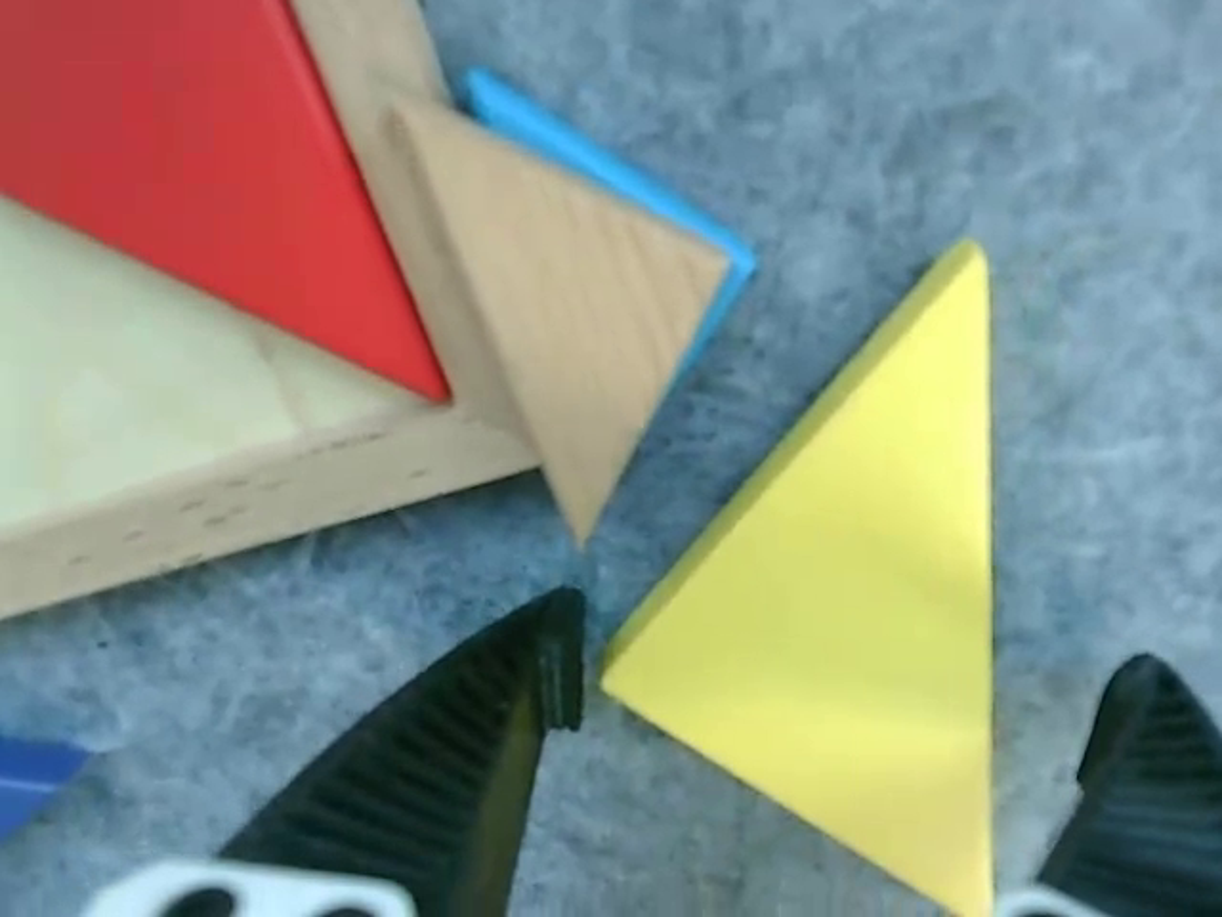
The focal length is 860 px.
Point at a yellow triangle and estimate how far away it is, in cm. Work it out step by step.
Location: (812, 648)
Opposite edges: (665, 579), (990, 579)
Span in pixels = 990 - 665 = 325 px
Physical span: about 3.9 cm
Depth = focal length * physical span / span in pixels = 860 * 3.9 / 325 = 10.3 cm
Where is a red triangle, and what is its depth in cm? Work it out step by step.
Location: (167, 125)
Opposite edges: (185, 279), (301, 38)
Span in pixels = sqrt((301 - 185)^2 + (279 - 38)^2) = 267 px
Physical span: about 2.7 cm
Depth = focal length * physical span / span in pixels = 860 * 2.7 / 267 = 8.7 cm
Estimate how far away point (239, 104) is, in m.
0.083
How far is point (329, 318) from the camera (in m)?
0.090
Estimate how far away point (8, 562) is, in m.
0.109
